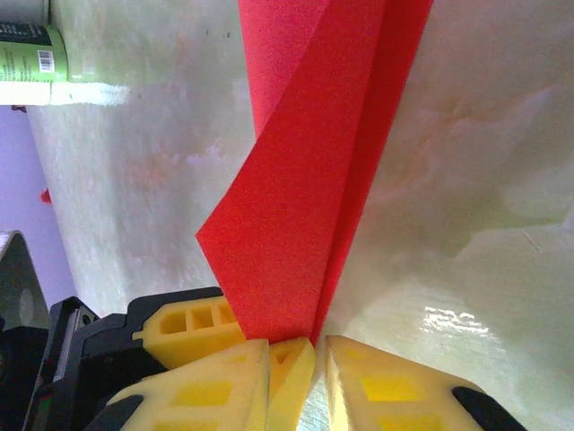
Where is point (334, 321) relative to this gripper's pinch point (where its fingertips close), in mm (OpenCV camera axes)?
(16, 5, 44)

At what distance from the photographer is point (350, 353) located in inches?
3.13

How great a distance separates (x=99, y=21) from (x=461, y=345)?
29.9 cm

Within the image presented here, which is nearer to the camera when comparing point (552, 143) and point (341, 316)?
point (552, 143)

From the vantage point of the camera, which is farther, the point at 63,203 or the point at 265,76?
the point at 63,203

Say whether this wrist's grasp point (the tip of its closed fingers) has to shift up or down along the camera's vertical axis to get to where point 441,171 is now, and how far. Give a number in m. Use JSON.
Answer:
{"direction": "up", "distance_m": 0.048}

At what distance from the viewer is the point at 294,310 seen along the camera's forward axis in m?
0.112

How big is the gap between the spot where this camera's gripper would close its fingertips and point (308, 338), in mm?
31

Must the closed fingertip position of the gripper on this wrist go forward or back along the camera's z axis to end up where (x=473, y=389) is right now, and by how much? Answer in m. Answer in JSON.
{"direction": "back", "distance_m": 0.030}

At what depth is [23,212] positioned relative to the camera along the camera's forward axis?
619 millimetres

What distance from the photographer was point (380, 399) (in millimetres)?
73

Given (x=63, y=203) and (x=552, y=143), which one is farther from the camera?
(x=63, y=203)

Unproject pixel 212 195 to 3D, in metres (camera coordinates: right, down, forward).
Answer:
(-0.041, -0.011, 0.185)

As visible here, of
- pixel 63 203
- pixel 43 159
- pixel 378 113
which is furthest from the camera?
pixel 43 159

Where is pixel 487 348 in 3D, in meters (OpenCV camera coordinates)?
(0.054, 0.036, 0.094)

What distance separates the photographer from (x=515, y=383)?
9.1cm

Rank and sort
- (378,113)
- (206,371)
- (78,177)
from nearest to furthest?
(206,371) → (378,113) → (78,177)

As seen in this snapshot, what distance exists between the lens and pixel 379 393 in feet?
0.238

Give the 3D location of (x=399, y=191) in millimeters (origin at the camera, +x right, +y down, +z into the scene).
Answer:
(33, -7, 103)

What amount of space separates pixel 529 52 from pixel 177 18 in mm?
159

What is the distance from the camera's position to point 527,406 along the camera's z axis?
0.294ft

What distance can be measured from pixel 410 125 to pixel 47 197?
730mm

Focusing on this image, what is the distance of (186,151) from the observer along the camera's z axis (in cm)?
19.5

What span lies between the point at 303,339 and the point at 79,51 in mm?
317

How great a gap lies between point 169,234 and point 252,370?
0.601 feet

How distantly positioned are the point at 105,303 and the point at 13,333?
0.393m

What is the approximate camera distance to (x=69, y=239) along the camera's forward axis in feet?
1.792
